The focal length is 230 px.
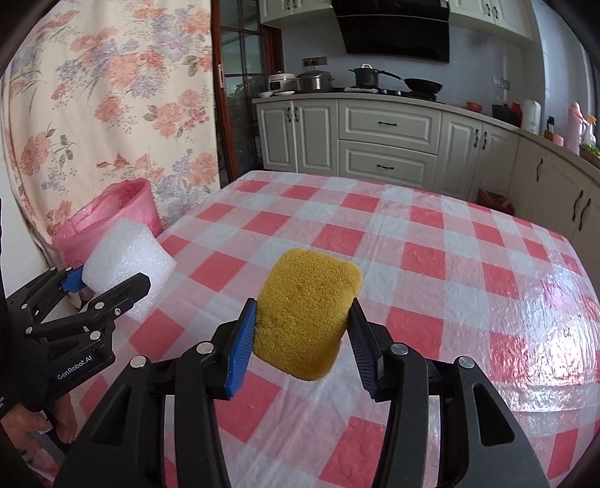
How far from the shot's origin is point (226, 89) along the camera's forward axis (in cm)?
163.7

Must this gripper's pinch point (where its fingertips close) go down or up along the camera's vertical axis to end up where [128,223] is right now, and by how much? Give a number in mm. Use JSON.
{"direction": "up", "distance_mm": 57}

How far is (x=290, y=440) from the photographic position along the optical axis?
0.399ft

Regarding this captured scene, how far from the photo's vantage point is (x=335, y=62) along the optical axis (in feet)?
5.318

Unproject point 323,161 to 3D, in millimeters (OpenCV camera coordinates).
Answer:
(177, -702, 1778)

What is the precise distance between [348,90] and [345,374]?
1.803m

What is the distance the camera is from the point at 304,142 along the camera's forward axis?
175.3cm

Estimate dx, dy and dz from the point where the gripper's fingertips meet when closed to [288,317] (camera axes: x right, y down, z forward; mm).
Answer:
(-8, -3, -21)

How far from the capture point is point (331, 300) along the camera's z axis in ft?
0.362

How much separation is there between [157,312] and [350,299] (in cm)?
22.4

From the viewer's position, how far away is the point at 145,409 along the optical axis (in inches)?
1.70

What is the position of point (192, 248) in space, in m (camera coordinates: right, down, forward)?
(-0.158, 0.001, 0.311)

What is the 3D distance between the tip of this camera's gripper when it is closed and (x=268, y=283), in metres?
0.026

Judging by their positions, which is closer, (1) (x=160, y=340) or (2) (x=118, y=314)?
(2) (x=118, y=314)

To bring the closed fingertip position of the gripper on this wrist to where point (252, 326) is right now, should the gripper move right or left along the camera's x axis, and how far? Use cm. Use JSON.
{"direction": "left", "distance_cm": 2.4}

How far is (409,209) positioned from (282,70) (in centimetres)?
240.1

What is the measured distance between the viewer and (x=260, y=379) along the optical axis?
0.163m

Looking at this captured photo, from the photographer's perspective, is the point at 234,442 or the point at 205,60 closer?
the point at 234,442

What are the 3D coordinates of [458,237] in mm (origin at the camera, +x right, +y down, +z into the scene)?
(231, -16, 285)

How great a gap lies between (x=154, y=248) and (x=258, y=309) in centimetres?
10.6

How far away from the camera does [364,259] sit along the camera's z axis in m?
0.265

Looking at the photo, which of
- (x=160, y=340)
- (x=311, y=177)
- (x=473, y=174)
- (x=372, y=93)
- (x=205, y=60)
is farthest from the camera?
(x=372, y=93)

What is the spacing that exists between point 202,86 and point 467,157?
155.6 cm

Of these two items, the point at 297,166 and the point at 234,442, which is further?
the point at 297,166

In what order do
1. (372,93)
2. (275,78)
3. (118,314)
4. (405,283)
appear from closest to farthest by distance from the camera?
(118,314) → (405,283) → (372,93) → (275,78)

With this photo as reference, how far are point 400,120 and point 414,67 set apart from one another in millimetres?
694

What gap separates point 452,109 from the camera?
1038mm
